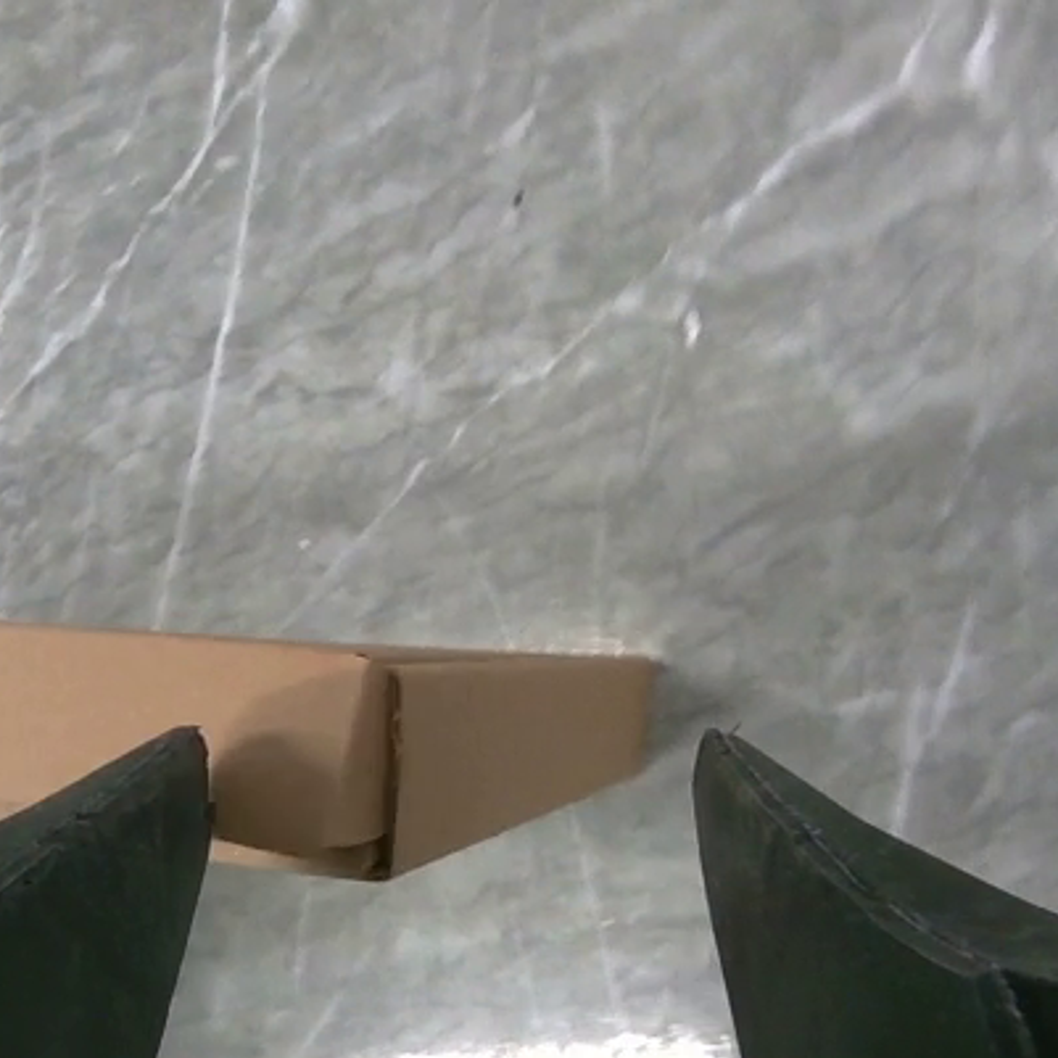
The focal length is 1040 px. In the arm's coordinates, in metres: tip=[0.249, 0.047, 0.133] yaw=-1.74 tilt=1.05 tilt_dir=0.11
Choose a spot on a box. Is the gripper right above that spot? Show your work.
Box: pixel (365, 763)
Spot straight below the gripper: (689, 753)
Error right in the image ≈ -0.009 m
Error up in the image ≈ -0.001 m
Image right, in the arm's axes = (cos(yaw), sin(yaw)) = (cos(-1.74), sin(-1.74)) = (-0.168, -0.986)
Image up, in the arm's axes = (-sin(yaw), cos(yaw)) = (0.986, -0.168)
Move = error right × image right + error up × image up = -0.009 × (-0.168, -0.986) + (-0.001) × (0.986, -0.168) = (0.001, 0.009) m
Goal = tip + move = (0.249, 0.047) + (0.001, 0.009) = (0.250, 0.056) m
Length of the move = √(0.001² + 0.009²) = 0.009 m
Lined up (within 0.02 m)? 0.009 < 0.02, so yes
